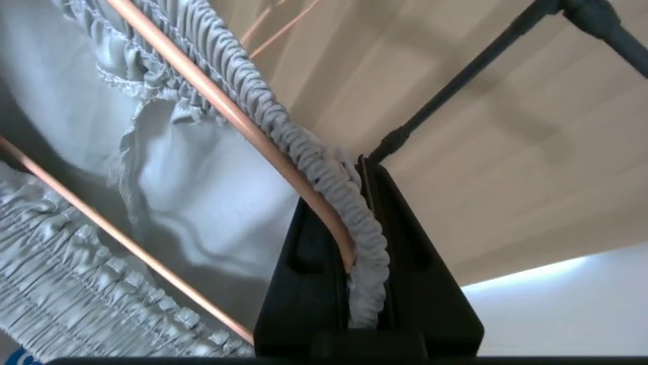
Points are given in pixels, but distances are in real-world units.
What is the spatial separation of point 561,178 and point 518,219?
0.751 ft

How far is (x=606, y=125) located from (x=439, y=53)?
16.75 inches

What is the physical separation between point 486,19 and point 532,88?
0.20 meters

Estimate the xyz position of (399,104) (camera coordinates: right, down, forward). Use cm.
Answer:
(20.3, -20.9, 86.5)

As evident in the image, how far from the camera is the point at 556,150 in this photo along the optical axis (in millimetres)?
845

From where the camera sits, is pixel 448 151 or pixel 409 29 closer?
pixel 409 29

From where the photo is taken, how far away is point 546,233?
1105 millimetres

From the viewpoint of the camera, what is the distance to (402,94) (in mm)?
841

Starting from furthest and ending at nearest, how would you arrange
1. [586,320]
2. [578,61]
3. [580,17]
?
[586,320] → [578,61] → [580,17]

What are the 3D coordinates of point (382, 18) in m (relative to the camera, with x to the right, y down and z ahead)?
(0.130, -0.356, 0.705)

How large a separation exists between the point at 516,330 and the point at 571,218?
1.342ft

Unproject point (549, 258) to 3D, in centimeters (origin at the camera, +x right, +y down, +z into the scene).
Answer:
(77.4, 24.8, 111.6)

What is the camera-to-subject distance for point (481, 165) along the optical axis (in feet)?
3.15

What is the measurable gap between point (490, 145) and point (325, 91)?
47.1cm

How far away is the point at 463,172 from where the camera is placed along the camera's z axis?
1002 millimetres

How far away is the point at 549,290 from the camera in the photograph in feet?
3.51

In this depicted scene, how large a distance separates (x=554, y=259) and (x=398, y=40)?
3.003 ft

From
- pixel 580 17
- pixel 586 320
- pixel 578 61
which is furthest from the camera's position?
pixel 586 320

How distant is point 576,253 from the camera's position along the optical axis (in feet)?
3.44

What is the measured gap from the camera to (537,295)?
3.588ft

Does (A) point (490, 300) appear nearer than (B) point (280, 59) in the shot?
No

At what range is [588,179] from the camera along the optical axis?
887 millimetres

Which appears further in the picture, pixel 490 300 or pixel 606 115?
pixel 490 300
